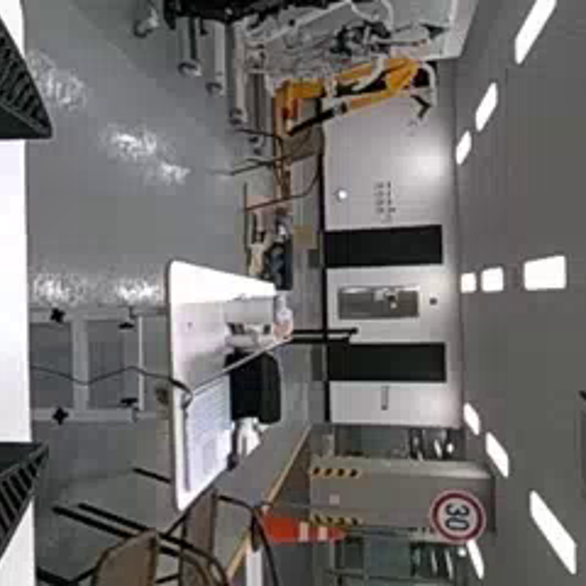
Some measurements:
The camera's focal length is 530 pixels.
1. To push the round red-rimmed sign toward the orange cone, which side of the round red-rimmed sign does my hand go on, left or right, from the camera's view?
right
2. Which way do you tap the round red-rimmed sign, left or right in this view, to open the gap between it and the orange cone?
right
